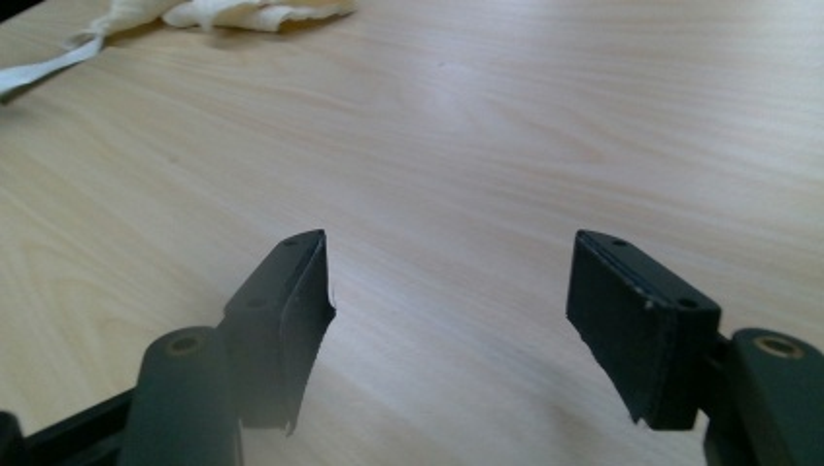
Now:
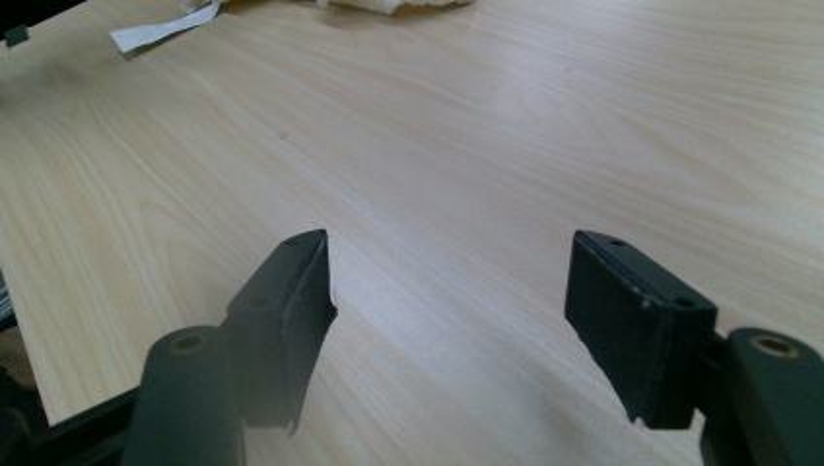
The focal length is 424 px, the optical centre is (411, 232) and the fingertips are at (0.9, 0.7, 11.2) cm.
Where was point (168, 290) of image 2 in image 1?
[57, 328]
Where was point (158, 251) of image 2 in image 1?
[44, 291]
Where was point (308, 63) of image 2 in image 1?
[196, 86]
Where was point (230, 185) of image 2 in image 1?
[120, 215]
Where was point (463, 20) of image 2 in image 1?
[347, 30]
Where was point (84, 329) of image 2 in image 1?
out of view
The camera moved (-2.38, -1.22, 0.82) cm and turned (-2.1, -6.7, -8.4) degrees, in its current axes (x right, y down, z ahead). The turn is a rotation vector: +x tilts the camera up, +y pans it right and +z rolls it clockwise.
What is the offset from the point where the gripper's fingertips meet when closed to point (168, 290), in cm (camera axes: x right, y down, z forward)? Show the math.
Match in image 1: (57, 328)
Lens distortion: small
Without the rotation = (57, 328) rotated by (2.1, 6.7, 8.4) degrees = (127, 260)
Shift in x = 127 - 168 = -41 px
Pixels from centre = 127 - 411 = -284 px
Depth = (focal length * move right - pixels from centre * move ahead) / shift = (424 * (-2.38) - (-284) * 0.82) / (-41) = (-1009.12 - (-232.88)) / (-41) = -776.24 / (-41) = 18.9 cm
Right of the camera = (x - centre x) * depth / focal length = (168 - 411) * 18.9 / 424 = -10.8 cm
Down from the camera = (y - centre y) * depth / focal length = (290 - 232) * 18.9 / 424 = 2.6 cm
From the fingertips = (right, down, depth) - fingertips = (-10.8, 2.6, 18.9) - (0.9, 0.7, 11.2) = (-11.7, 1.9, 7.7) cm
Between the fingers? no
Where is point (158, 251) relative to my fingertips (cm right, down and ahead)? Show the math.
Match in image 1: (44, 291)
Lens distortion: small
Without the rotation = (44, 291) rotated by (2.1, 6.7, 8.4) degrees = (121, 225)
Shift in x = 121 - 158 = -37 px
Pixels from centre = 121 - 411 = -290 px
Depth = (focal length * move right - pixels from centre * move ahead) / shift = (424 * (-2.38) - (-290) * 0.82) / (-37) = (-1009.12 - (-237.8)) / (-37) = -771.32 / (-37) = 20.8 cm
Right of the camera = (x - centre x) * depth / focal length = (158 - 411) * 20.8 / 424 = -12.4 cm
Down from the camera = (y - centre y) * depth / focal length = (251 - 232) * 20.8 / 424 = 0.9 cm
From the fingertips = (right, down, depth) - fingertips = (-12.4, 0.9, 20.8) - (0.9, 0.7, 11.2) = (-13.3, 0.2, 9.6) cm
Between the fingers? no
